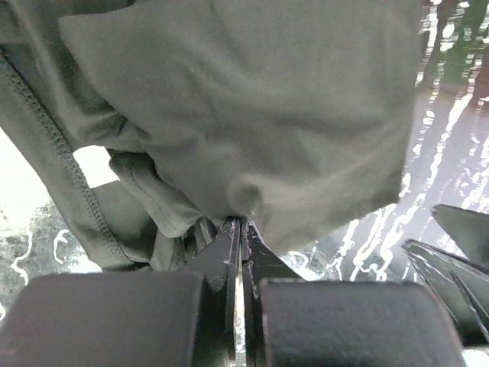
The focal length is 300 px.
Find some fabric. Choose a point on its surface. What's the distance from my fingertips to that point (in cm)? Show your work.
Where the fingertips would meet: pixel (241, 225), depth ≈ 14.9 cm
Fabric: pixel (265, 112), depth ≈ 16.4 cm
Ahead = object depth − fingertip depth = 16.4 − 14.9 = 1.5 cm
Right of the fingertips ≈ 1.3 cm
Down from the fingertips ≈ -6.0 cm
Total distance = √(ahead² + right² + down²) = √(1.5² + 1.3² + (-6.0)²) = 6.3 cm
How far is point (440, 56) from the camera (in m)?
0.24
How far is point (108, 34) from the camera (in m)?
0.13
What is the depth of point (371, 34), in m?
0.17
